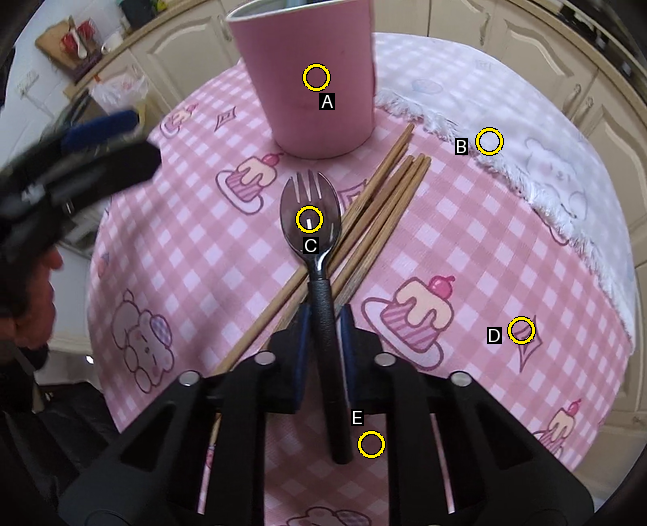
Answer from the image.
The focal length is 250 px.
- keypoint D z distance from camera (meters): 0.111
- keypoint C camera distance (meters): 0.132
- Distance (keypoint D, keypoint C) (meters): 0.145
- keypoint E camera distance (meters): 0.105
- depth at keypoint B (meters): 0.153
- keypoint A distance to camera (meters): 0.107
